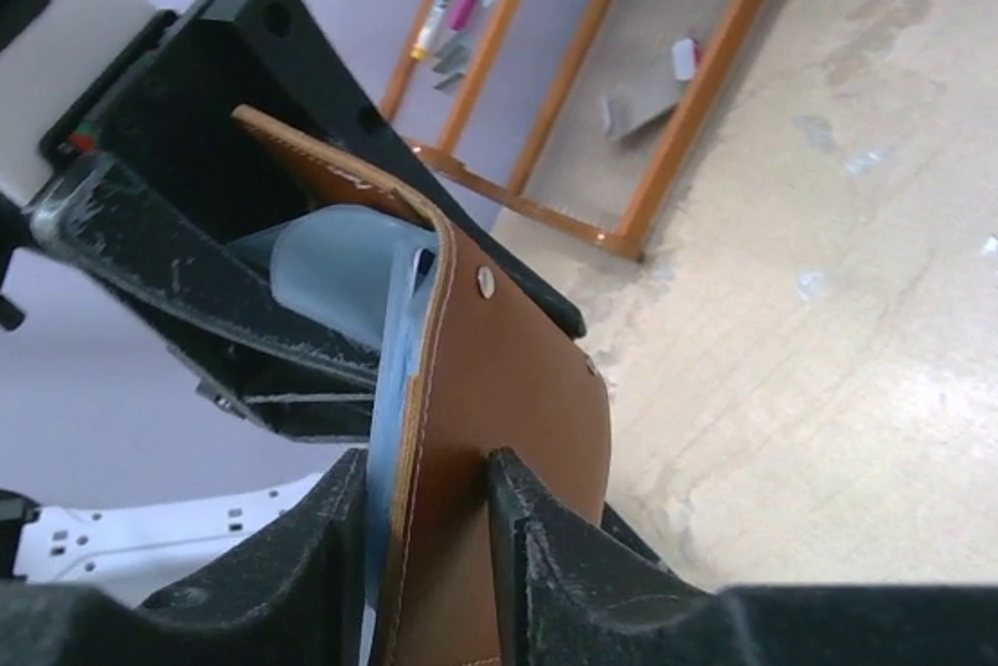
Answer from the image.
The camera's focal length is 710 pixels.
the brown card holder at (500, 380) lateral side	Right
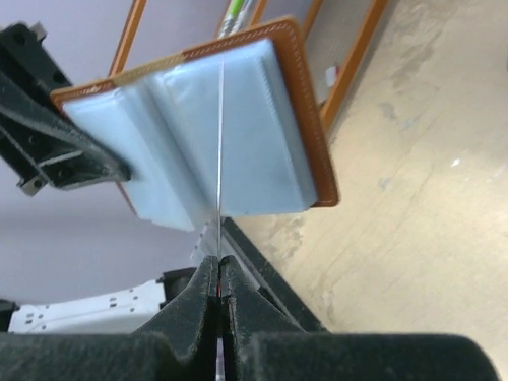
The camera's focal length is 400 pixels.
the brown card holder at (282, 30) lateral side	Right
